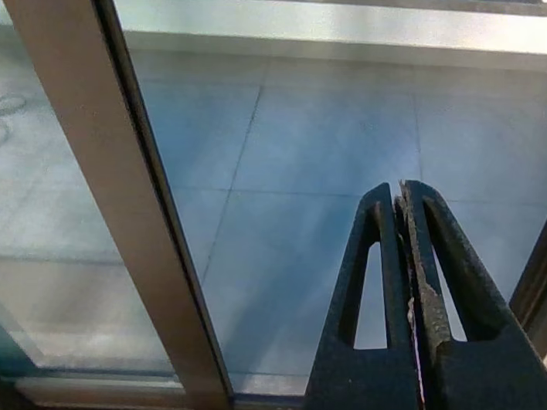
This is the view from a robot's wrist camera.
The distance separating the balcony floor at (344, 140) and point (137, 171) is roughly 113.3 centimeters.
The distance separating point (537, 299) and point (237, 379) is roughly 70.3 centimeters.
The distance separating point (68, 309) and point (154, 401) is roughly 28.6 centimeters.
The distance separating point (242, 326) and point (249, 187) is roughly 48.1 centimeters.
The scene depth at point (154, 401) is 108.6 centimeters.
